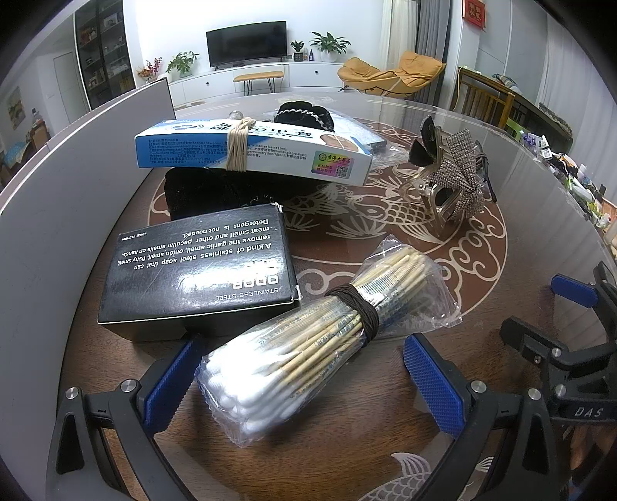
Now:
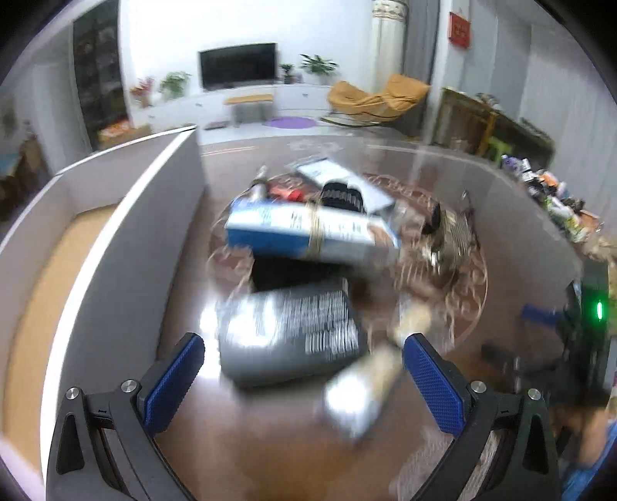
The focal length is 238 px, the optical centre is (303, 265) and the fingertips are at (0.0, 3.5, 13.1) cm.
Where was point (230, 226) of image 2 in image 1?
[137, 140]
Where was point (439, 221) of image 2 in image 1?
[434, 140]
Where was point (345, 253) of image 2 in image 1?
[281, 164]
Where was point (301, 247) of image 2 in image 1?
[220, 155]
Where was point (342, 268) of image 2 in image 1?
[291, 201]
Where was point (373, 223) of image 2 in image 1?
[334, 134]
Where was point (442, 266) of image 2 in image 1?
[443, 209]
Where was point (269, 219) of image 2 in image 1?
[184, 129]
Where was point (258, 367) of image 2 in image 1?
[129, 306]
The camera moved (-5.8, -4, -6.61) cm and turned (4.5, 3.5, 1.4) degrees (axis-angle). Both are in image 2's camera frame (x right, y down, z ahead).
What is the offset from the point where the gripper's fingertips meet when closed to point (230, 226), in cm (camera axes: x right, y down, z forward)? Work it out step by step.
Same point in image 1: (137, 140)
Lens distortion: too large to triangulate
Depth: about 17.6 cm
Right of the camera: about -5.6 cm
Down from the camera: about -3.0 cm
Offset = (right, down, depth) - fingertips = (-5.6, -3.0, 17.6) - (0.0, 3.5, 13.1) = (-5.6, -6.5, 4.5) cm
Would closing now pinch that exact spot? no
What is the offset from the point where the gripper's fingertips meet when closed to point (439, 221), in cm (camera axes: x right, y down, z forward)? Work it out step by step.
Same point in image 1: (434, 140)
Lens distortion: too large to triangulate
Depth: about 23.5 cm
Right of the camera: about 15.5 cm
Down from the camera: about -5.0 cm
Offset = (right, down, depth) - fingertips = (15.5, -5.0, 23.5) - (0.0, 3.5, 13.1) = (15.5, -8.5, 10.4) cm
Would closing now pinch that exact spot? no
